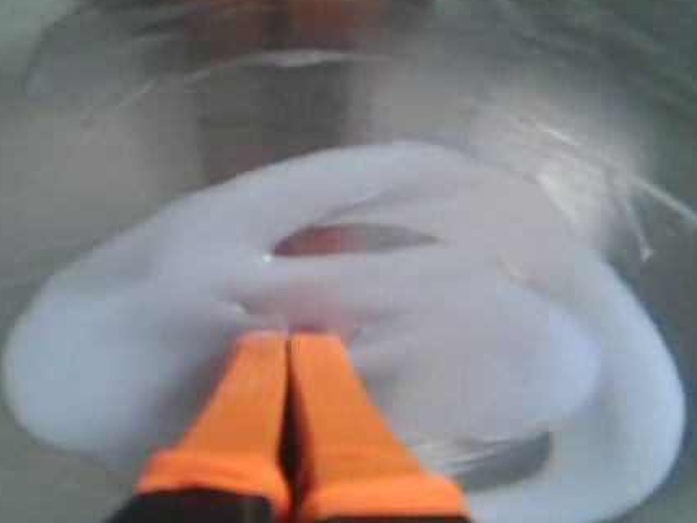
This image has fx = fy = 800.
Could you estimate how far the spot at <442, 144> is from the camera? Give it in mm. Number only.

118

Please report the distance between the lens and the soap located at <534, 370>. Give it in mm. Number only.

129

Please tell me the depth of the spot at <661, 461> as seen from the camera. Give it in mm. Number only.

134

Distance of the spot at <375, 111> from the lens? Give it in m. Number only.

0.115

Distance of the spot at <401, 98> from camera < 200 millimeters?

yes

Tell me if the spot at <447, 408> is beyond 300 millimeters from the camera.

no

